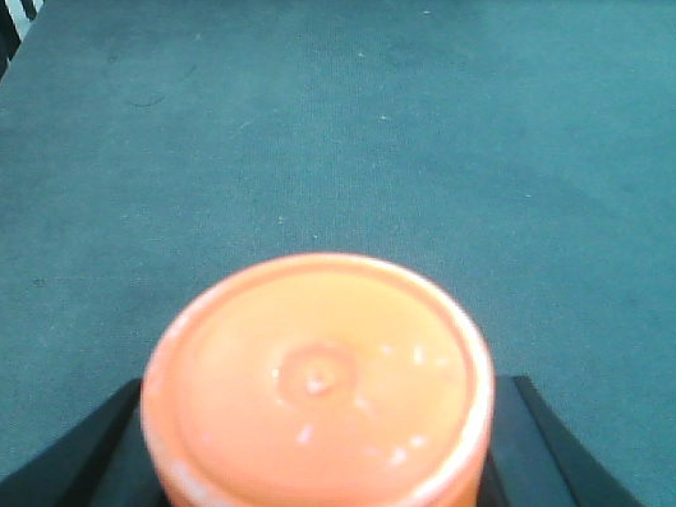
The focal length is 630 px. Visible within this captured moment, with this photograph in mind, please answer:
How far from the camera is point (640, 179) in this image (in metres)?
0.62

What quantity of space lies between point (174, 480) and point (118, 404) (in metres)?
0.03

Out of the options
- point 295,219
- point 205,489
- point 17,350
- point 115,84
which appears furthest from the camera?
point 115,84

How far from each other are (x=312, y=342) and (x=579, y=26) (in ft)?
2.65

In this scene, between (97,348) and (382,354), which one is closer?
(382,354)

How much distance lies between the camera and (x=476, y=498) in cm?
8.9

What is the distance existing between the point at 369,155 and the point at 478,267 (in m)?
0.16

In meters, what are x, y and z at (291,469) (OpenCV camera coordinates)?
(-0.006, 0.027, 0.080)

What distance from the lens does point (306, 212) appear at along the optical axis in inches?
22.54

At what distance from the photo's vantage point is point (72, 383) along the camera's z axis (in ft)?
1.50

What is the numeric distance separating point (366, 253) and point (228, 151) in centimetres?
18.3

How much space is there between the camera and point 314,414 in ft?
0.28

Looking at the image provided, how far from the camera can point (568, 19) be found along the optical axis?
0.79 metres

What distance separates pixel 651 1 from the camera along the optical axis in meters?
0.82

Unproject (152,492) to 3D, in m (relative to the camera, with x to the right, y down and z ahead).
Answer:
(-0.025, 0.032, 0.086)

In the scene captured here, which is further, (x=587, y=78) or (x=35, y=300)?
(x=587, y=78)

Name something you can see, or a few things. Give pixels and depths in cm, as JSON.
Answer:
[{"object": "cylindrical capacitor", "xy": [316, 383], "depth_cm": 8.7}]

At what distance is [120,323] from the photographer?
492 mm
